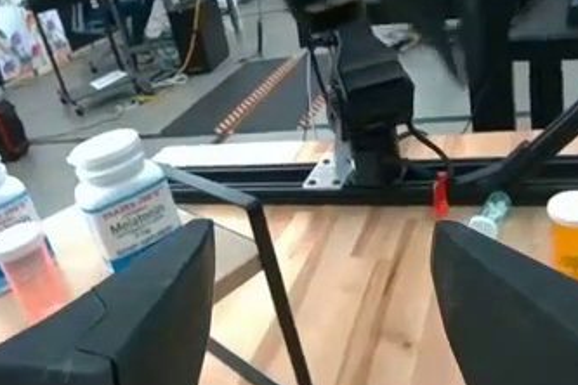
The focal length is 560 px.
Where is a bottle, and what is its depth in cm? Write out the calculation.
Pixel: (124, 198)
Edge pixels: (85, 214), (164, 174)
Size in pixels = sqrt((164 - 85)**2 + (214 - 174)**2) = 89 px
Real size ~ 5.0 cm
Depth = focal length * real size / size in pixels = 560 * 5.0 / 89 = 31.5 cm
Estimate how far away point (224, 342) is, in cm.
48.4
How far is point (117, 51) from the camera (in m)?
4.442
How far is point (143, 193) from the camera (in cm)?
32.4
